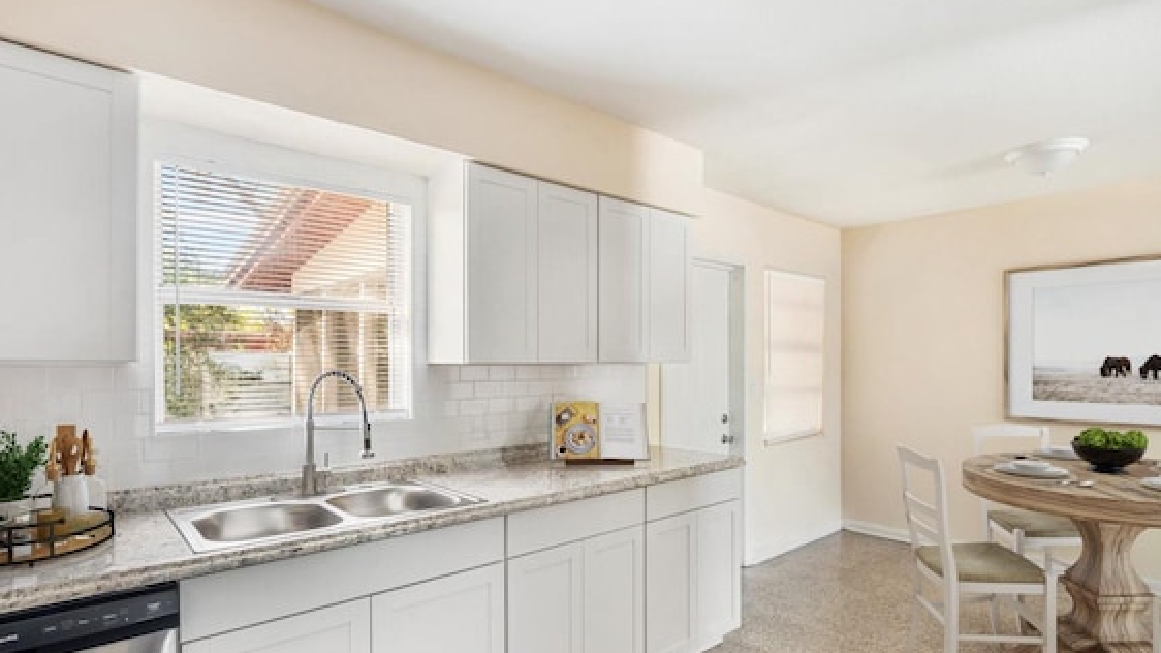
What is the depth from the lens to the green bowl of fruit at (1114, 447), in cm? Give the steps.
Edges: (1070, 444), (1147, 449)
Real size across the line of sight ≈ 35.4 cm
Apparent size = sqrt((1147 - 1070)^2 + (449 - 444)^2) = 77 px
Focal length ≈ 630 px
Distance = focal length * real size / apparent size = 630 * 35.4 / 77 = 289.6 cm
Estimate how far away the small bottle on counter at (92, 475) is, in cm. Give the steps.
Edges: (90, 440), (98, 507)
Real size across the line of sight ≈ 19.1 cm
Apparent size = sqrt((98 - 90)^2 + (507 - 440)^2) = 67 px
Distance = focal length * real size / apparent size = 630 * 19.1 / 67 = 179.6 cm
